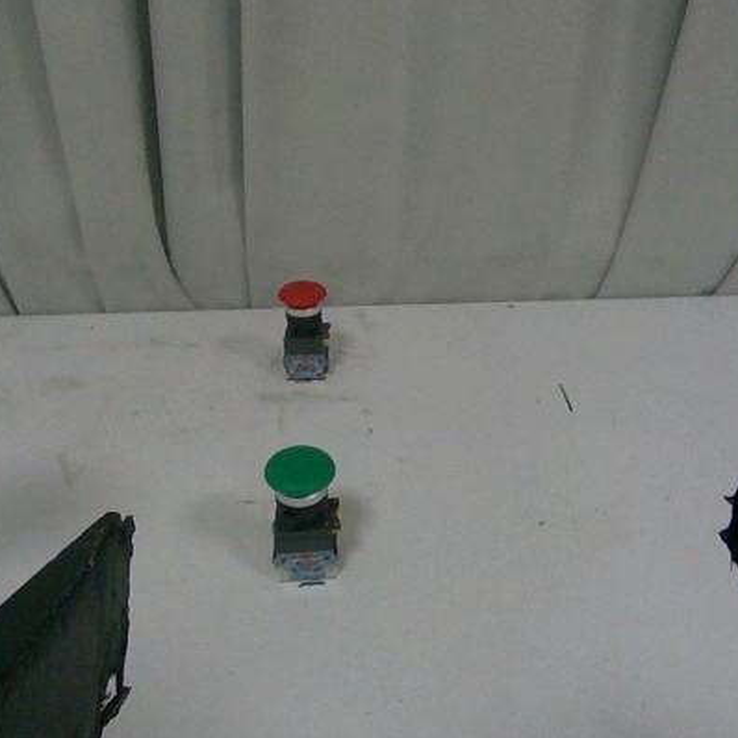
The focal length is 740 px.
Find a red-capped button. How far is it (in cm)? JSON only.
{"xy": [303, 293], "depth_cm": 57.5}
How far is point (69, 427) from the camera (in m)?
0.56
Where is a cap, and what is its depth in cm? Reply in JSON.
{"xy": [299, 471], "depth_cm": 40.0}
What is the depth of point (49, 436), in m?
0.55
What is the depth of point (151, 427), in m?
0.56
